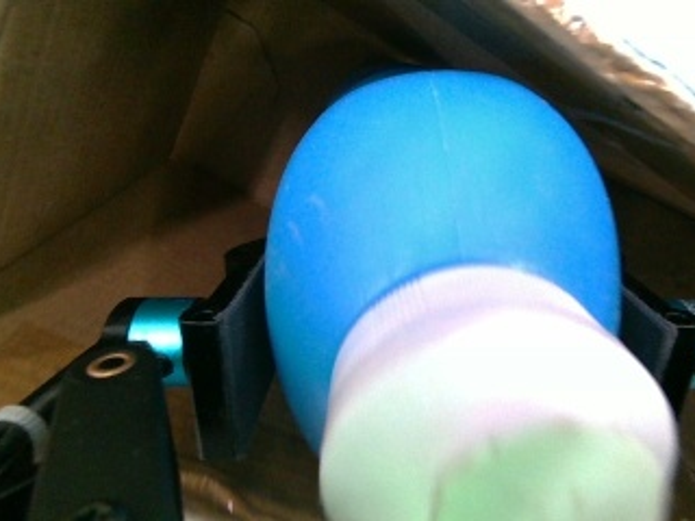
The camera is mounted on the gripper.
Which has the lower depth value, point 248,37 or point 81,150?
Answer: Point 81,150, by the look of it.
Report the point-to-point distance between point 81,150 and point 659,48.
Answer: 9.2 in or so.
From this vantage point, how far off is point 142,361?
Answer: 2.8 in.
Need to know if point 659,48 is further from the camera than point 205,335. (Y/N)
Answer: Y
